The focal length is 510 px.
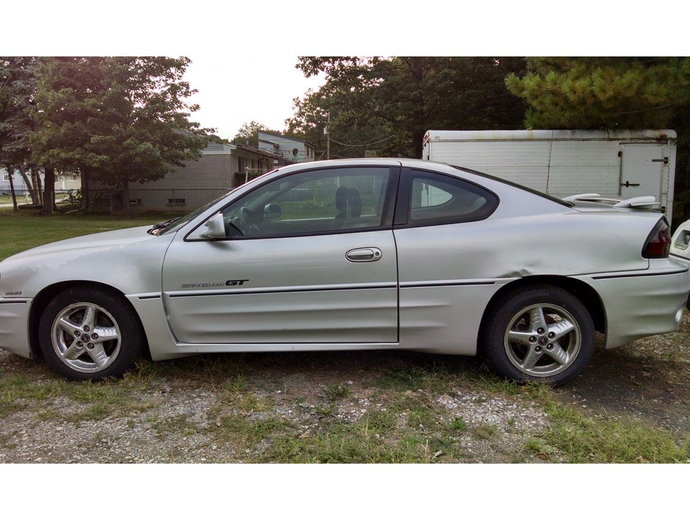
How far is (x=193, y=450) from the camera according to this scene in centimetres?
288

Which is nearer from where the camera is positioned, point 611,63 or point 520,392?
point 520,392

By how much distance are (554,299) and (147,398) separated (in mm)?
2884

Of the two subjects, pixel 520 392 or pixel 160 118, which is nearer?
pixel 520 392

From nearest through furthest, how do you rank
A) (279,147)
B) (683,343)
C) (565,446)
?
(565,446) < (683,343) < (279,147)

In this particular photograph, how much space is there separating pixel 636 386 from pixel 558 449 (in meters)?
1.33

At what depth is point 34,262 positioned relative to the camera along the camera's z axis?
3.75 meters

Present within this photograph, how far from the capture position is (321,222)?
371cm

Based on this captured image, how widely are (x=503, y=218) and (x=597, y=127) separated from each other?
637 centimetres

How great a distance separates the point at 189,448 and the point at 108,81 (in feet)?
64.7

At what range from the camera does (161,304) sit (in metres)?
3.60

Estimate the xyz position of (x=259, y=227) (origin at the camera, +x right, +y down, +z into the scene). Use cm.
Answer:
(-62, -22, 372)

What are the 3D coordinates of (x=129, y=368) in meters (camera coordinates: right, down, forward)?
(-1.59, 0.81, 3.76)

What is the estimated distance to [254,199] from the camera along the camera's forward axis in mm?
3740

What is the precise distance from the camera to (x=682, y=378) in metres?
3.91

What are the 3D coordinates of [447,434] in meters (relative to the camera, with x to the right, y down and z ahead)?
(0.60, 1.04, 3.03)

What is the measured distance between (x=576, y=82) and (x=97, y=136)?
1668cm

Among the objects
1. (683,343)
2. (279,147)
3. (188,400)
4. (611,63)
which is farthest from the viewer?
(279,147)

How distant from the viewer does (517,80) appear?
860cm

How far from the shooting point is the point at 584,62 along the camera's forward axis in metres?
7.94

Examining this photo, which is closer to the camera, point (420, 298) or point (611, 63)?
point (420, 298)

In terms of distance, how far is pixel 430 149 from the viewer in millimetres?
8899

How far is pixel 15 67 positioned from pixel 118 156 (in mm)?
6791
